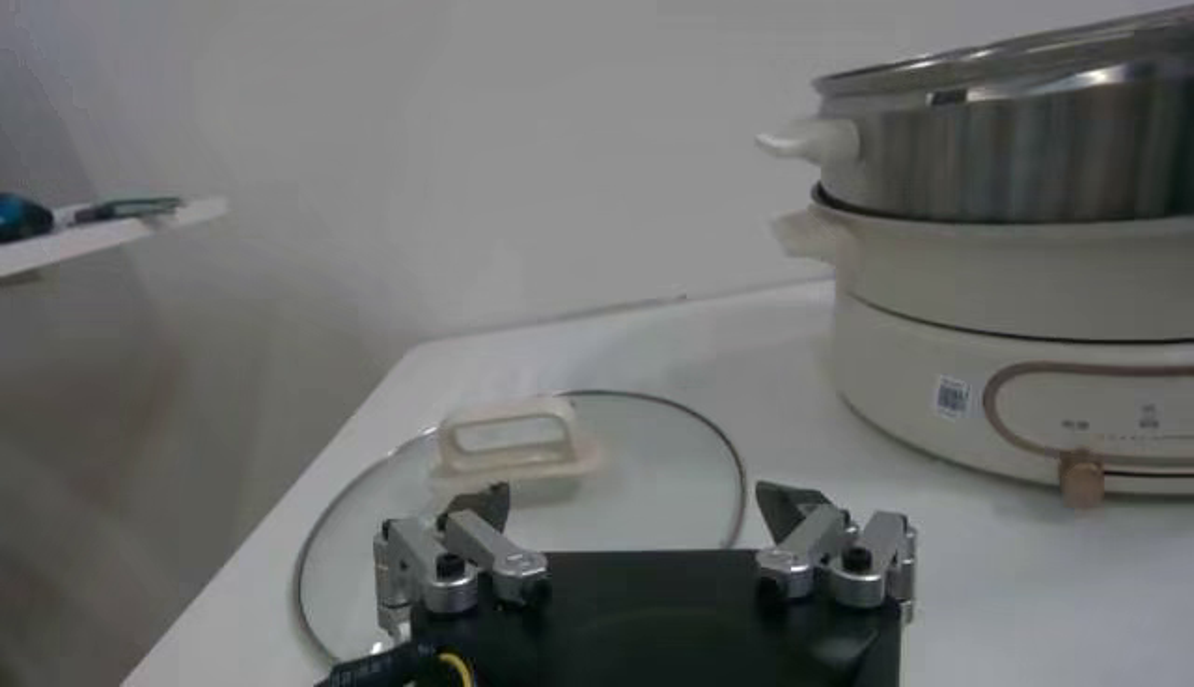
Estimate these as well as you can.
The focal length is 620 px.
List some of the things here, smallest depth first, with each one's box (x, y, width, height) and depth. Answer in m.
glass pot lid: [813, 6, 381, 91], 0.229 m
stainless steel steamer pot: [759, 6, 435, 218], 0.246 m
white electric cooker: [757, 7, 437, 499], 0.275 m
glass pot lid: [295, 390, 451, 271], 0.397 m
white shelf: [0, 198, 228, 80], 0.432 m

